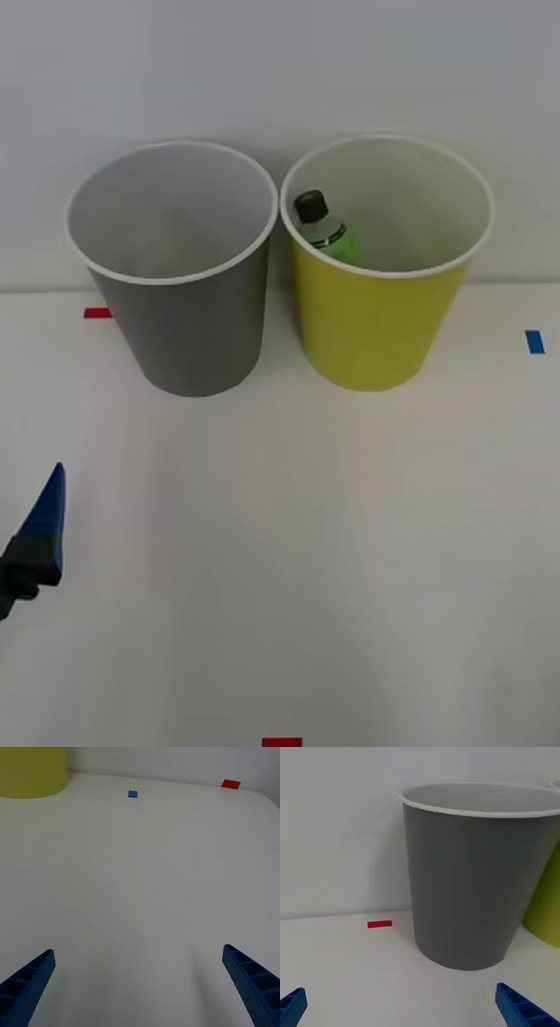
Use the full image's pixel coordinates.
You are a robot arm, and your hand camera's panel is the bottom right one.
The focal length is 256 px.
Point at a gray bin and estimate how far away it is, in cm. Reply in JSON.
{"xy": [472, 887], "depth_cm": 29.0}
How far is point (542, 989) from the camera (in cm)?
35.2
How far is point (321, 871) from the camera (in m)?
0.449
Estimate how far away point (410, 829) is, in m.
0.300
